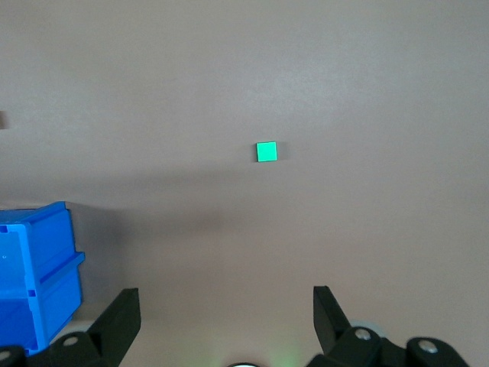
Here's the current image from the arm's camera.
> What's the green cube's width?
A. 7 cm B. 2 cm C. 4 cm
C.
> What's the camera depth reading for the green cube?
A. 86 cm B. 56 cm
B.
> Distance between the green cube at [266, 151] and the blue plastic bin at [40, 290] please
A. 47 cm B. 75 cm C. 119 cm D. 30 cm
A.
